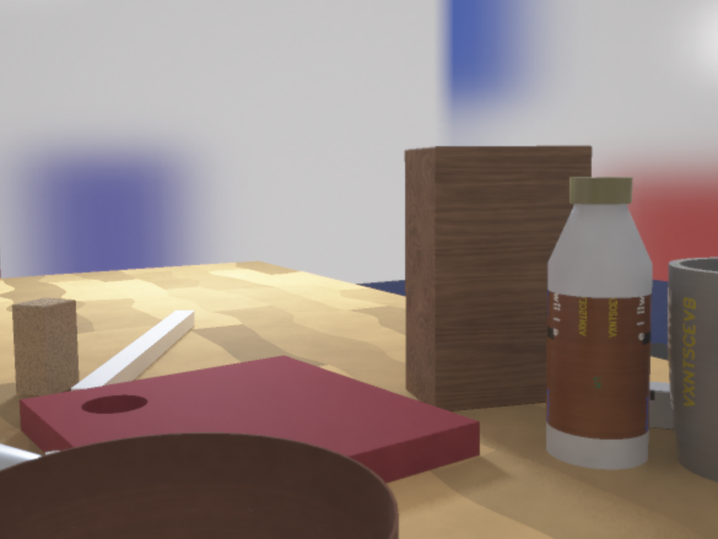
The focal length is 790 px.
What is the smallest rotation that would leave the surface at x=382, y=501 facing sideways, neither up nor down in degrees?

2°.

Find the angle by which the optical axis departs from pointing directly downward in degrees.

83°.

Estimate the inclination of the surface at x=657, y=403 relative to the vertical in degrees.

0°.

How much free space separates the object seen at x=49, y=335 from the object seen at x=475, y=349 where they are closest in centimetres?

22.7 cm.

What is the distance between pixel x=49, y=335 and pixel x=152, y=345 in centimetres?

10.9 cm.

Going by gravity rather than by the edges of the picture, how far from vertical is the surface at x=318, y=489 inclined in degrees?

13°.

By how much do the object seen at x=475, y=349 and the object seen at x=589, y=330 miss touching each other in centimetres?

6.0 cm.

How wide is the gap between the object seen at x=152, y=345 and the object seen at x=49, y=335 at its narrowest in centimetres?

1.5 cm.

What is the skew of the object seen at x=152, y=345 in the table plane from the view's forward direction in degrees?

0°.

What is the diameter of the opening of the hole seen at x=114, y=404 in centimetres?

3.7 cm.

